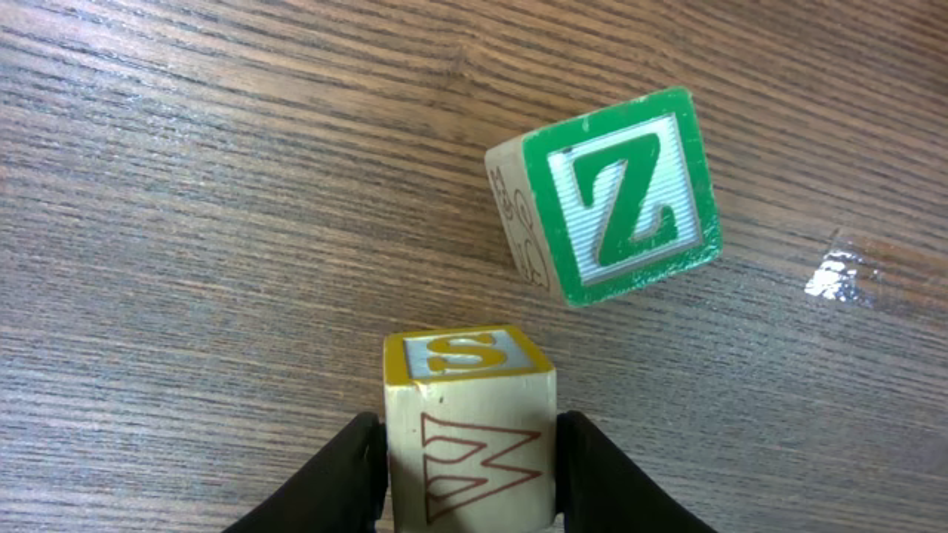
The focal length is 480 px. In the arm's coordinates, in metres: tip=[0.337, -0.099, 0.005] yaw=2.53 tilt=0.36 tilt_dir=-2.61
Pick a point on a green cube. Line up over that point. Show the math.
Green cube: at (600, 179)
Going straight down, the gripper lands at: (469, 438)
Offset right in the picture ≈ 0.019 m
Offset up in the picture ≈ 0.050 m
Picture right, in the arm's axes = (cos(yaw), sin(yaw)) = (cos(2.53), sin(2.53)) = (-0.819, 0.574)
Picture up, in the arm's axes = (-sin(yaw), cos(yaw)) = (-0.574, -0.819)
Move = offset right × picture right + offset up × picture up = 0.019 × (-0.819, 0.574) + 0.050 × (-0.574, -0.819) = (-0.044, -0.030) m
New position = tip + move = (0.337, -0.099) + (-0.044, -0.030) = (0.293, -0.129) m
Length of the move = √((-0.044)² + (-0.030)²) = 0.053 m
Lined up to begin with (within 0.02 m)? 0.053 ≥ 0.02, so no
